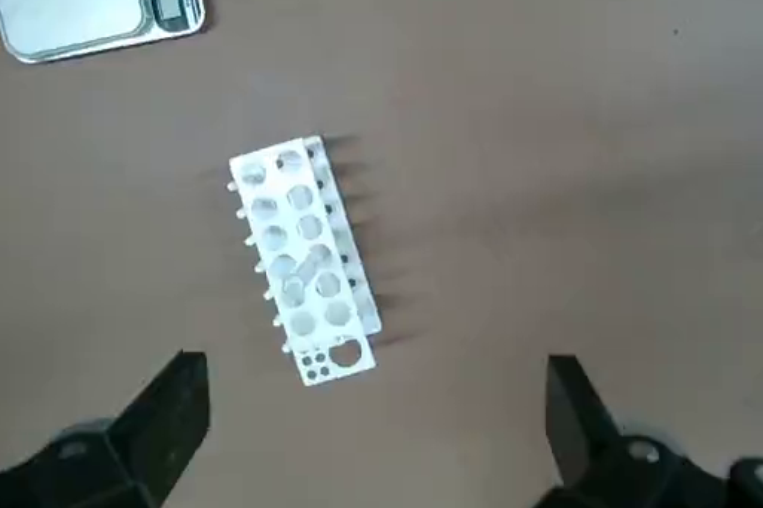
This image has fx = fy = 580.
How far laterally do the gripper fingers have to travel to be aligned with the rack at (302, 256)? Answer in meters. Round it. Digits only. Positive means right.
-0.10
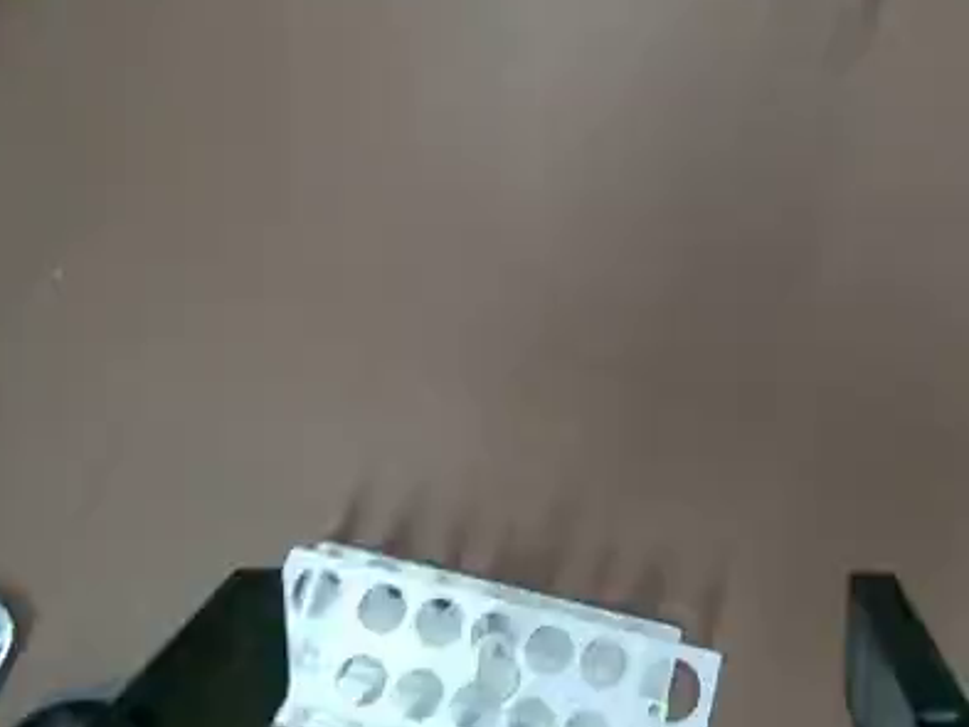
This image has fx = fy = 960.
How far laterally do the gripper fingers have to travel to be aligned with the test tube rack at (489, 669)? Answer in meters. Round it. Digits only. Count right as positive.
-0.06
